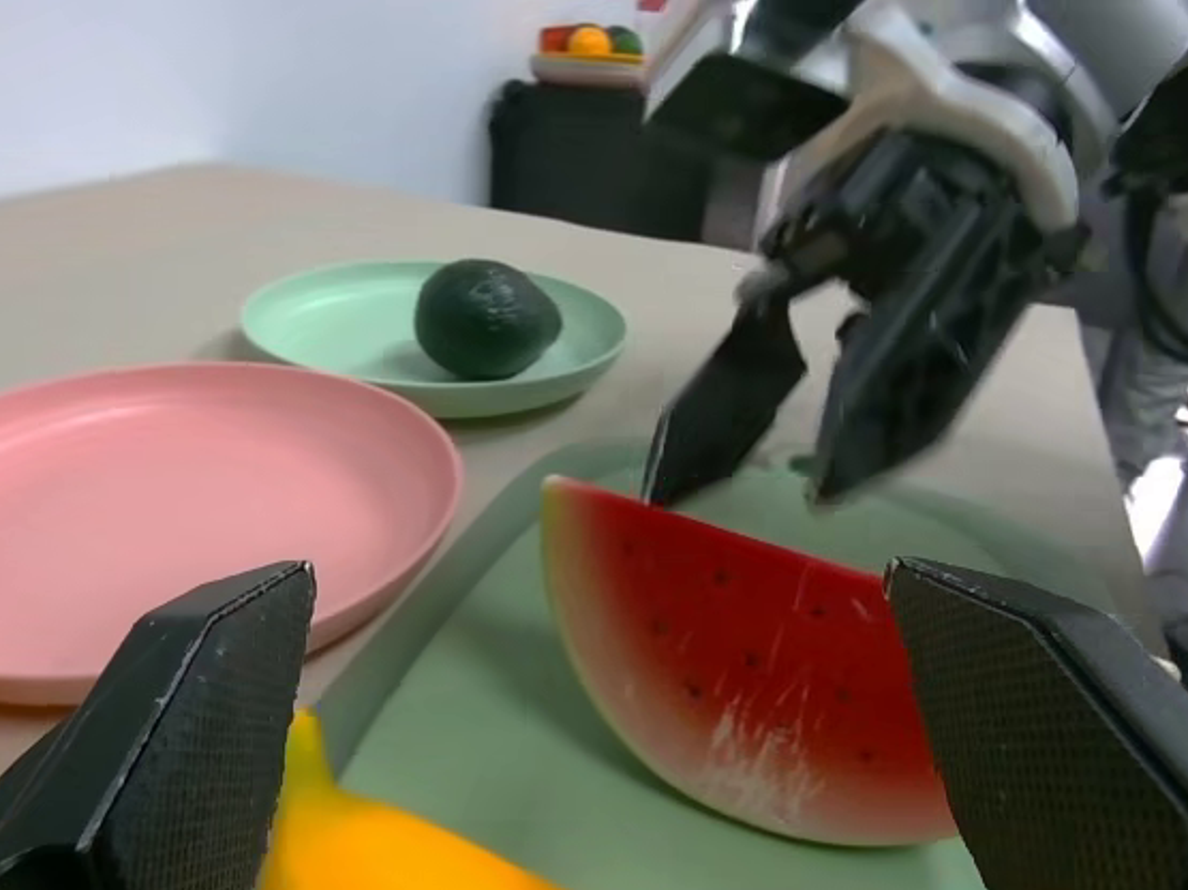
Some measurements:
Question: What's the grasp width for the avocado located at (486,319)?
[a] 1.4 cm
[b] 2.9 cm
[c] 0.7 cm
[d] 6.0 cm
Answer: [d]

